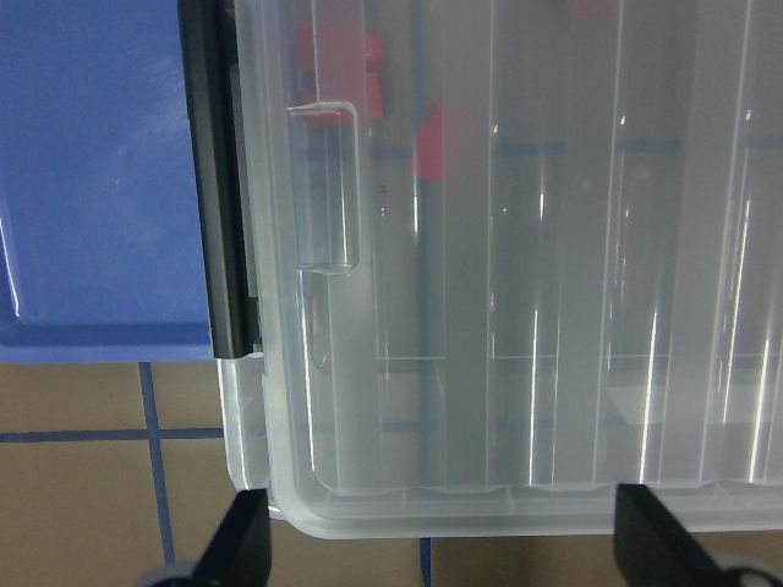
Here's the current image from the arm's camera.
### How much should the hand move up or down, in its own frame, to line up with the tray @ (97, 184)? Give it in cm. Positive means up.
11.2

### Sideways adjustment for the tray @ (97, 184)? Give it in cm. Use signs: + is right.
-24.8

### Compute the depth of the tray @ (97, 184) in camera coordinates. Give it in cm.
44.4

